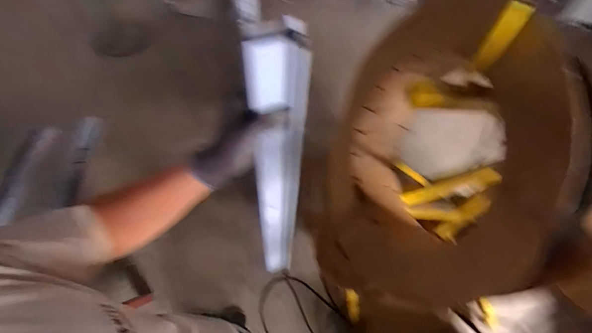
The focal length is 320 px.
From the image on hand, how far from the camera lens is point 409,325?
132.7 centimetres

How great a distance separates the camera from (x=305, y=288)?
59.63 inches

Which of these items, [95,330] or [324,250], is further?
[324,250]

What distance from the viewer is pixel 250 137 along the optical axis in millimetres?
369

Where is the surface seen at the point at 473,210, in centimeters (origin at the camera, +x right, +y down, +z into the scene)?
(59.4, 14.9, 105.9)

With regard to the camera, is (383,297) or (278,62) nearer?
(278,62)

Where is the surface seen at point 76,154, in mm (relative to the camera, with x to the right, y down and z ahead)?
(-671, -37, 966)

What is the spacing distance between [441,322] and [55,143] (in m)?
1.515

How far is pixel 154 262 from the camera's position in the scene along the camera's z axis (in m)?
1.686

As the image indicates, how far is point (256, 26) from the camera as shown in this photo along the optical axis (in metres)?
0.282

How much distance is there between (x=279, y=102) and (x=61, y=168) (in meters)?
0.958

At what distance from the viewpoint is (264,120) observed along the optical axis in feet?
1.155

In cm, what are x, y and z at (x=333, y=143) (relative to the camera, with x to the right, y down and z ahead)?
(15.0, -9.1, 124.3)

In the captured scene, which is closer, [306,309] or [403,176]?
[403,176]

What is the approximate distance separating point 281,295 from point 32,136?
3.946 feet

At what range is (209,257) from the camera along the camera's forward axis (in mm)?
1743

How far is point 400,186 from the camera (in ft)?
3.196

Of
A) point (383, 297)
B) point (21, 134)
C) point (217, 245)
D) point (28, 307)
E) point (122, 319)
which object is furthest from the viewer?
point (217, 245)

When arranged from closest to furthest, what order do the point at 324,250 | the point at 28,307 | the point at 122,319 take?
the point at 28,307, the point at 122,319, the point at 324,250

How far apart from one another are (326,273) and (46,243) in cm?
121.3

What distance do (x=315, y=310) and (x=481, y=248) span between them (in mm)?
777

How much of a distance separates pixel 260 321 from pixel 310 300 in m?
0.271

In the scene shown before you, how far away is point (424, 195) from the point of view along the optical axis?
0.953 meters
